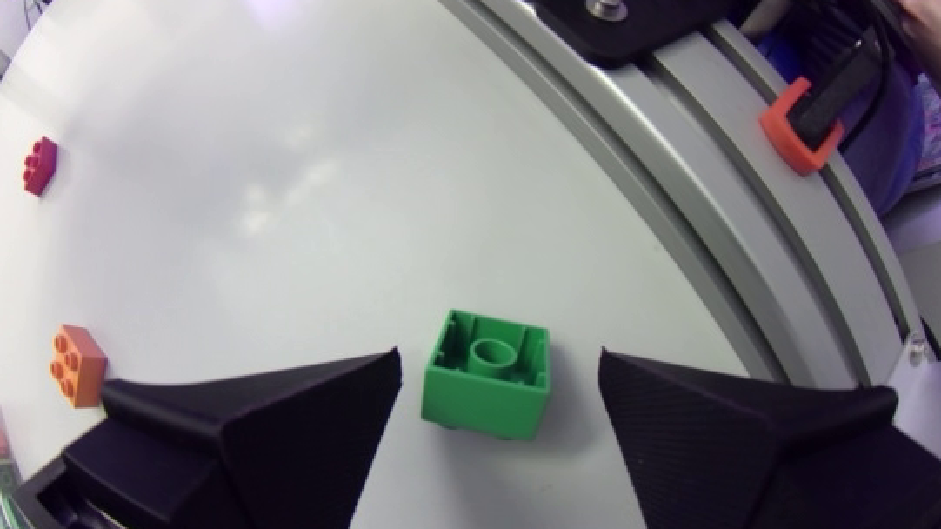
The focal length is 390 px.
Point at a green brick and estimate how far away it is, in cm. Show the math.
Location: (486, 390)
Endpoints: (429, 363), (548, 389)
Apparent size = sqrt((548 - 429)^2 + (389 - 363)^2) = 122 px
Physical size ≈ 3.2 cm
Distance from the camera = focal length * physical size / apparent size = 390 * 3.2 / 122 = 10.2 cm
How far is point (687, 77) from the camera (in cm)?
11.2
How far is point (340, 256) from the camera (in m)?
0.135
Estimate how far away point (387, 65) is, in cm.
15.5
